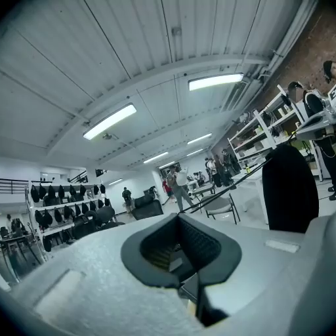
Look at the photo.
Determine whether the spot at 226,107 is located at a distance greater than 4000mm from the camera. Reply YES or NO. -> NO.
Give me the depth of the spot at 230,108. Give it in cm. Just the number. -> 255.3
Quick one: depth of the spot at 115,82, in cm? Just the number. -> 119.0
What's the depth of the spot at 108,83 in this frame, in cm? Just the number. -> 114.2
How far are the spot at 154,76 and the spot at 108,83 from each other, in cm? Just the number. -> 73.9
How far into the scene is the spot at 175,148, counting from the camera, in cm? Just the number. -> 425.5
